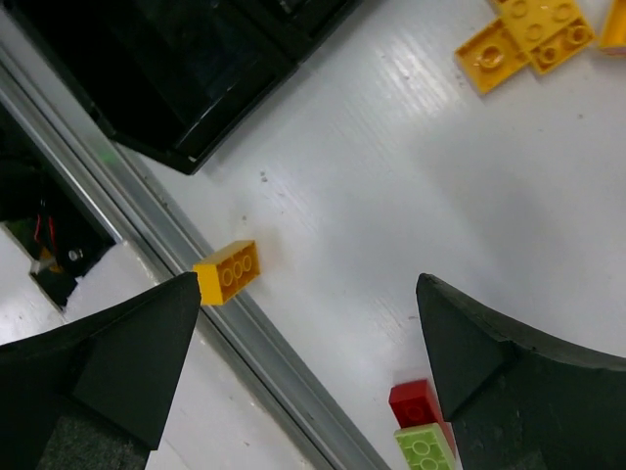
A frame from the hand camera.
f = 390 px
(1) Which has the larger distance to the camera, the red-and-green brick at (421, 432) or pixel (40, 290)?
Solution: Probably pixel (40, 290).
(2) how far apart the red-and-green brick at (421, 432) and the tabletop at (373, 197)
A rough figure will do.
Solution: Roughly 179 millimetres in a straight line.
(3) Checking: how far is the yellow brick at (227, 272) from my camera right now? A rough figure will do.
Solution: 289 millimetres.
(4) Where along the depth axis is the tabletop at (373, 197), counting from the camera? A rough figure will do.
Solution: Roughly 291 millimetres from the viewpoint.
